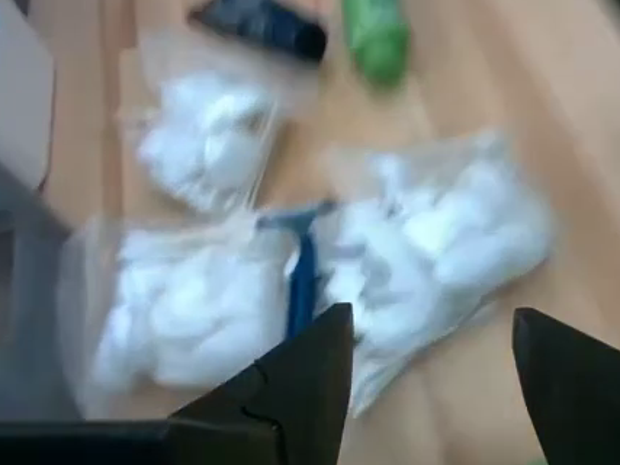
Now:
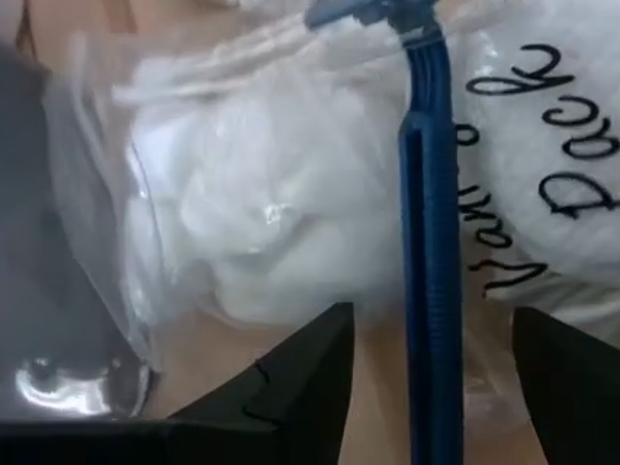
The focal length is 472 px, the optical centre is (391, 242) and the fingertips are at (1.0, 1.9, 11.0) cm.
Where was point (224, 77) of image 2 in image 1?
[182, 251]
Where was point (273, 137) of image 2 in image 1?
[209, 281]
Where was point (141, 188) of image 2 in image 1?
[124, 303]
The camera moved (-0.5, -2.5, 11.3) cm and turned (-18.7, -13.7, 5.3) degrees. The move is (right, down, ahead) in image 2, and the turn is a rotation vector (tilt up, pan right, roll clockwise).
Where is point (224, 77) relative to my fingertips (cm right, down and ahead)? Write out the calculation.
Same point in image 1: (182, 251)
Lens distortion: small
Without the rotation = (182, 251) rotated by (18.7, 13.7, -5.3) degrees = (296, 111)
Parallax in x = 296 − 224 = 72 px
Pixels from centre = 296 − 391 = -95 px
Depth = (focal length × move right − pixels from centre × move ahead) ÷ parallax = (472 × (-0.5) − (-95) × 11.3) ÷ 72 = (-236 − (-1073.5)) ÷ 72 = 837.5 ÷ 72 = 11.6 cm
Right of the camera = (x − centre x) × depth ÷ focal length = (224 − 391) × 11.6 ÷ 472 = -4.1 cm
Down from the camera = (y − centre y) × depth ÷ focal length = (77 − 242) × 11.6 ÷ 472 = -4.1 cm
From the fingertips = (right, down, depth) − fingertips = (-4.1, -4.1, 11.6) − (1.0, 1.9, 11.0) = (-5.1, -6.0, 0.6) cm
Is that point where the fingertips would close? no
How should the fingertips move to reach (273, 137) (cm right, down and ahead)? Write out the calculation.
Same point in image 1: (209, 281)
Lens distortion: small
Without the rotation = (209, 281) rotated by (18.7, 13.7, -5.3) degrees = (325, 138)
Parallax in x = 325 − 273 = 52 px
Pixels from centre = 325 − 391 = -66 px
Depth = (focal length × move right − pixels from centre × move ahead) ÷ parallax = (472 × (-0.5) − (-66) × 11.3) ÷ 52 = (-236 − (-745.8)) ÷ 52 = 509.8 ÷ 52 = 9.8 cm
Right of the camera = (x − centre x) × depth ÷ focal length = (273 − 391) × 9.8 ÷ 472 = -2.5 cm
Down from the camera = (y − centre y) × depth ÷ focal length = (137 − 242) × 9.8 ÷ 472 = -2.2 cm
From the fingertips = (right, down, depth) − fingertips = (-2.5, -2.2, 9.8) − (1.0, 1.9, 11.0) = (-3.5, -4.1, -1.2) cm
Is that point where the fingertips would close? no
